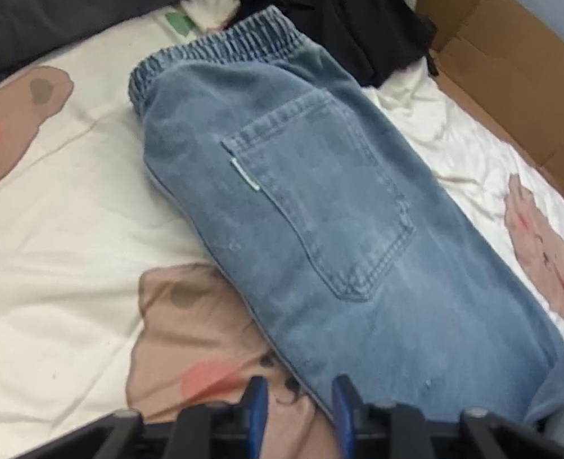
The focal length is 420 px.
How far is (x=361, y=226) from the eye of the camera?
34.2 centimetres

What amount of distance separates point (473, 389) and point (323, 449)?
145mm

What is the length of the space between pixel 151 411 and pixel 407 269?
0.780 feet

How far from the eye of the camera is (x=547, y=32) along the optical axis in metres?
0.582

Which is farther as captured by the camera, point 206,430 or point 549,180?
point 549,180

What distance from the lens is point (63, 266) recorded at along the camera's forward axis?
249 millimetres

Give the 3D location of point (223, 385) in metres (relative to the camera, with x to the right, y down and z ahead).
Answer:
(-0.036, 0.094, 0.240)

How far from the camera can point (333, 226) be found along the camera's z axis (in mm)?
324

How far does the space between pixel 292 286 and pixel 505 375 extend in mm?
221

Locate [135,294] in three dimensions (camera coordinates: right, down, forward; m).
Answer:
(-0.094, 0.040, 0.255)

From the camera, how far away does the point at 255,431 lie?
0.096 m

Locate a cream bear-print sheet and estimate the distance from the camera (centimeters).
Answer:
[50, 240], 25.7 centimeters

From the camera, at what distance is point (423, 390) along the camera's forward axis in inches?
11.04

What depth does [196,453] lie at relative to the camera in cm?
7.4

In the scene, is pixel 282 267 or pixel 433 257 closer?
pixel 282 267

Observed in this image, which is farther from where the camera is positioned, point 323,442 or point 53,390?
point 323,442

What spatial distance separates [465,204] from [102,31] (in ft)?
1.513

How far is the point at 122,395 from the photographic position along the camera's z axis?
216mm
